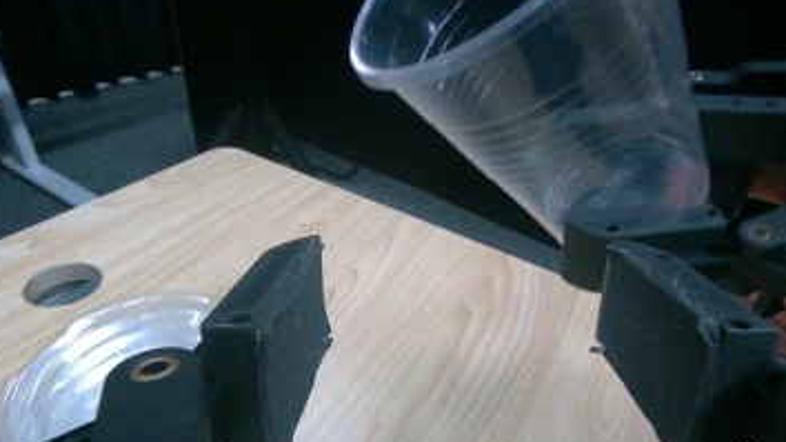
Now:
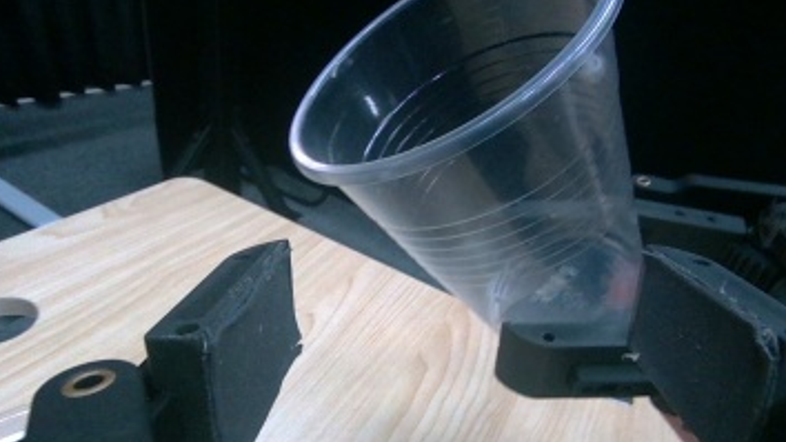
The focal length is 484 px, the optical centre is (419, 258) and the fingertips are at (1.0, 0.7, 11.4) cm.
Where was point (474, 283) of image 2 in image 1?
[530, 181]
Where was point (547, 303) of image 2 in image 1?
[606, 198]
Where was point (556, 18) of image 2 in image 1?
out of view
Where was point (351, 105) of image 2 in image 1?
[404, 20]
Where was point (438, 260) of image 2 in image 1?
[494, 160]
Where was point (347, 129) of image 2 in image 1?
[403, 40]
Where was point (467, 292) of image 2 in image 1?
[523, 191]
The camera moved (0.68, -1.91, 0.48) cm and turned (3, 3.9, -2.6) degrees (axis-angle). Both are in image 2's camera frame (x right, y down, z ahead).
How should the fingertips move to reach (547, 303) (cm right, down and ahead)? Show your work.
Match in image 1: (606, 198)
Lens distortion: small
Corrected for the turn = (606, 198) rotated by (-3, -3.9, 2.6) degrees = (570, 232)
Disparity in y = 232 − 303 = -71 px
Pixels from centre = 232 − 258 = -26 px
Depth = (focal length × move down − pixels from centre × move ahead) ÷ disparity = (484 × (-1.91) − (-26) × 0.48) ÷ (-71) = (-924.44 − (-12.48)) ÷ (-71) = -911.96 ÷ (-71) = 12.8 cm
Right of the camera = (x − centre x) × depth ÷ focal length = (547 − 419) × 12.8 ÷ 484 = 3.4 cm
Down from the camera = (y − centre y) × depth ÷ focal length = (303 − 258) × 12.8 ÷ 484 = 1.2 cm
Offset = (right, down, depth) − fingertips = (3.4, 1.2, 12.8) − (1.0, 0.7, 11.4) = (2.4, 0.5, 1.4) cm
Is that point where the fingertips would close? maybe
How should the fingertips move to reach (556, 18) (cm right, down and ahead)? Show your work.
Match in image 1: out of view, so can't triangulate
Depth ≈ 10.9 cm
Right of the camera = (x − centre x) × depth ÷ focal length = (556 − 419) × 10.9 ÷ 484 = 3.1 cm
Down from the camera = (y − centre y) × depth ÷ focal length = (18 − 258) × 10.9 ÷ 484 = -5.4 cm
Offset = (right, down, depth) − fingertips = (3.1, -5.4, 10.9) − (1.0, 0.7, 11.4) = (2.1, -6.1, -0.5) cm
Is that point where the fingertips would close? no
